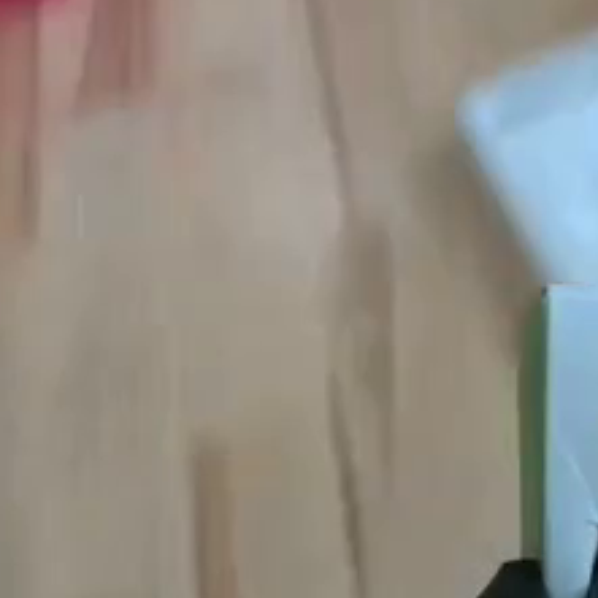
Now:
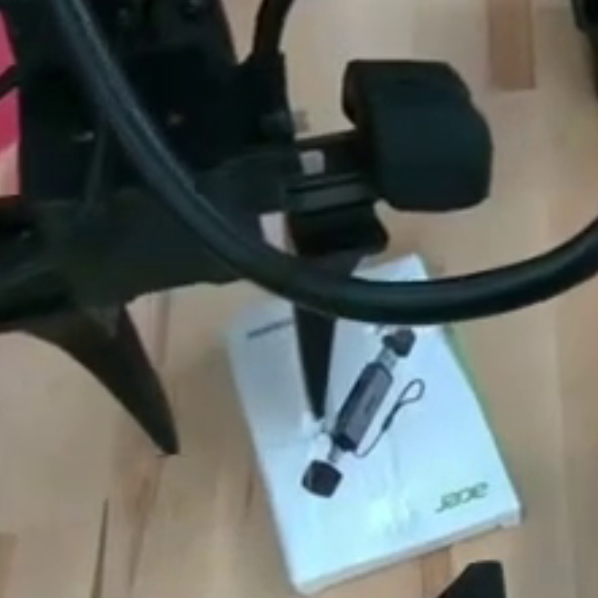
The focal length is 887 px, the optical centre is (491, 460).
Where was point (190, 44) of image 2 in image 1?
out of view
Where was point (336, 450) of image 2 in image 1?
out of view
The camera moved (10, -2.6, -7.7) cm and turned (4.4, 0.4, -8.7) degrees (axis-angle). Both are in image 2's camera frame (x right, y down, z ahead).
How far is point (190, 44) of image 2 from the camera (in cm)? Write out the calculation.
Match in image 1: out of view, so can't triangulate
Estimated depth ≈ 23.1 cm
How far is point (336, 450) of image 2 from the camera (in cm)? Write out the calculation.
Match in image 1: out of view, so can't triangulate
Estimated depth ≈ 32.2 cm
